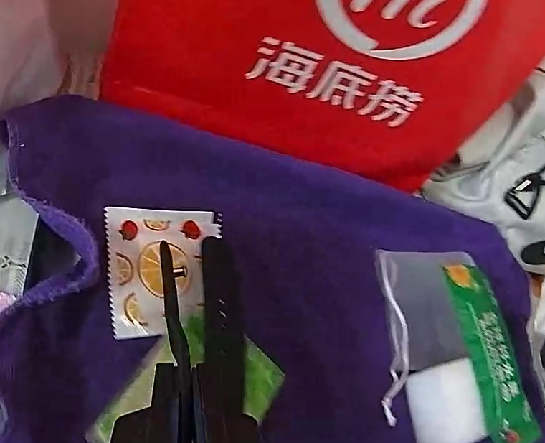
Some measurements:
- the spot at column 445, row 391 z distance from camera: 8.6 inches
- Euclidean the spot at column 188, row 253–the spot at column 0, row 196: 4.0 inches
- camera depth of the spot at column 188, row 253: 8.5 inches
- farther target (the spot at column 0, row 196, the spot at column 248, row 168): the spot at column 248, row 168
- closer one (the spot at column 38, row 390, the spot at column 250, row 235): the spot at column 38, row 390
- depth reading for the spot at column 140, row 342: 7.3 inches
